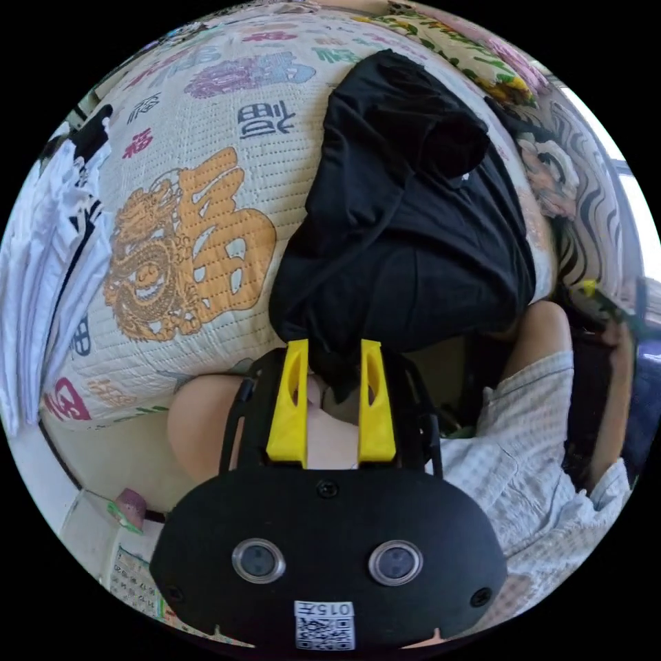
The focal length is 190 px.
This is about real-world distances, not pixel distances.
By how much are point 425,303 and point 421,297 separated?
11 mm

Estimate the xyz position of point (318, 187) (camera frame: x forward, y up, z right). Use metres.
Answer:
(0.150, 0.141, -0.013)

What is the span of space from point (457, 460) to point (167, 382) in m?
0.404

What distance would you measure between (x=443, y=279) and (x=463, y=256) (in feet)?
0.170

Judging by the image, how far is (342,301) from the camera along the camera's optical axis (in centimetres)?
18.7

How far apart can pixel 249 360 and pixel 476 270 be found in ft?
1.031

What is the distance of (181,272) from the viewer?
0.462ft

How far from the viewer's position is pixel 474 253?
20.7 cm

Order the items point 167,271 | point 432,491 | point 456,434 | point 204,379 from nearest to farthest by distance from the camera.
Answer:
1. point 432,491
2. point 167,271
3. point 204,379
4. point 456,434

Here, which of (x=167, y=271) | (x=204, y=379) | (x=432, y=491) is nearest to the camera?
(x=432, y=491)

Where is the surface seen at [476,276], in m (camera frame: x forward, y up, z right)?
(0.219, 0.086, 0.203)

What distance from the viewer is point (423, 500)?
40 mm

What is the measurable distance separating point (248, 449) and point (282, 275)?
142 millimetres

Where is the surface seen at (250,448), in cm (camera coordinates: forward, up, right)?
(6.1, -4.1, -3.0)

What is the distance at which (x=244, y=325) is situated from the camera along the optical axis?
0.170 metres

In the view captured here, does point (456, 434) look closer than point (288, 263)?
No

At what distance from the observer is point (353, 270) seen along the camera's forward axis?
0.181 metres

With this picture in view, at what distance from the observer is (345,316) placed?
19.2 cm

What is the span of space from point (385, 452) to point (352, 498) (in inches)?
0.87

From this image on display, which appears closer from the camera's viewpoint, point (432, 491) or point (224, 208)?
point (432, 491)

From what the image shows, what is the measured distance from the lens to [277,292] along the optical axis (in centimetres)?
16.5

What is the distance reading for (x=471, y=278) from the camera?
0.218m

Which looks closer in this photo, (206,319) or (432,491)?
(432,491)
